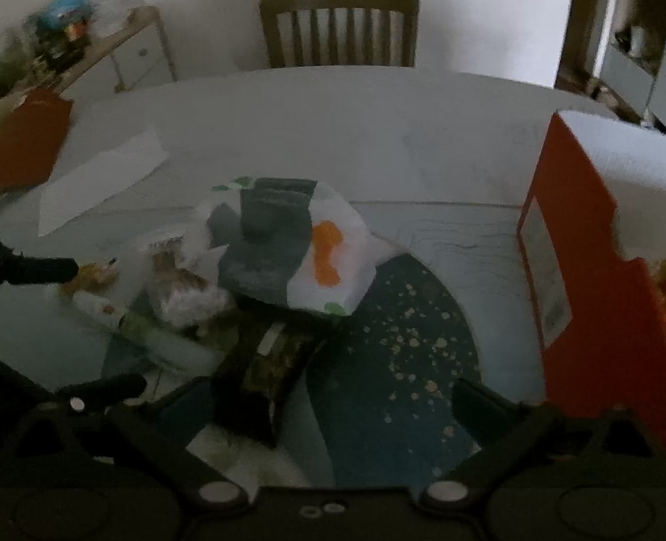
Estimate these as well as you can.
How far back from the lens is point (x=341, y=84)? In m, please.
~0.458 metres.

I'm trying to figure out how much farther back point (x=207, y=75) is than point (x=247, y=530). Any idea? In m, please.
~1.096 metres.

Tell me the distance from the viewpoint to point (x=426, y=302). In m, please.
~0.247 metres.

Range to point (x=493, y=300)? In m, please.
~0.244 metres.

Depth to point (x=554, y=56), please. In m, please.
~0.993 metres.

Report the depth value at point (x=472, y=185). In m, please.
~0.318 metres.

